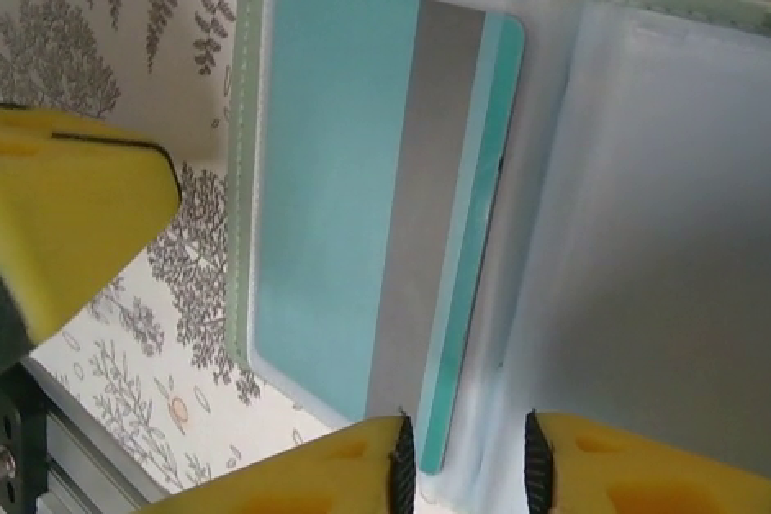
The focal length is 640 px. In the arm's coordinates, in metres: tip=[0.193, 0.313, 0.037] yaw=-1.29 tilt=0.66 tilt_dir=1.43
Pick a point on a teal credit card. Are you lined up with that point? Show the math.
Teal credit card: at (390, 92)
Going straight down, the gripper lands at: (534, 390)
Offset right in the picture ≈ -0.027 m
Offset up in the picture ≈ 0.050 m
Picture right, in the arm's axes = (cos(yaw), sin(yaw)) = (cos(-1.29), sin(-1.29)) = (0.277, -0.961)
Picture up, in the arm's axes = (-sin(yaw), cos(yaw)) = (0.961, 0.277)
Move = offset right × picture right + offset up × picture up = -0.027 × (0.277, -0.961) + 0.050 × (0.961, 0.277) = (0.041, 0.040) m
New position = tip + move = (0.193, 0.313) + (0.041, 0.040) = (0.234, 0.353) m
Length of the move = √(0.041² + 0.040²) = 0.057 m
Lined up (within 0.02 m)? 0.057 ≥ 0.02, so no
